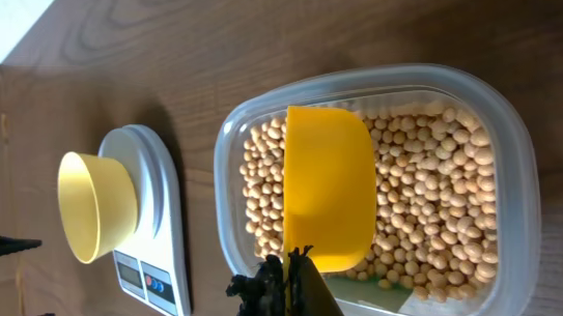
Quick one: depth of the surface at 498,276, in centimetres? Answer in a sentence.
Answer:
The range from the camera to the surface at 498,276 is 12.1 centimetres.
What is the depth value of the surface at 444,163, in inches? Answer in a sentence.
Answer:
Relative to the camera, the surface at 444,163 sits at a depth of 6.0 inches.
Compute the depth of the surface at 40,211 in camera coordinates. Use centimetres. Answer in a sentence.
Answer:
Relative to the camera, the surface at 40,211 sits at a depth of 74.7 centimetres.
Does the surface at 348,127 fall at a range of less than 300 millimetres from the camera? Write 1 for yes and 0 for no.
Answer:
1
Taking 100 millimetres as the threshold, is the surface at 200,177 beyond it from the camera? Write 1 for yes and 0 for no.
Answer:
1
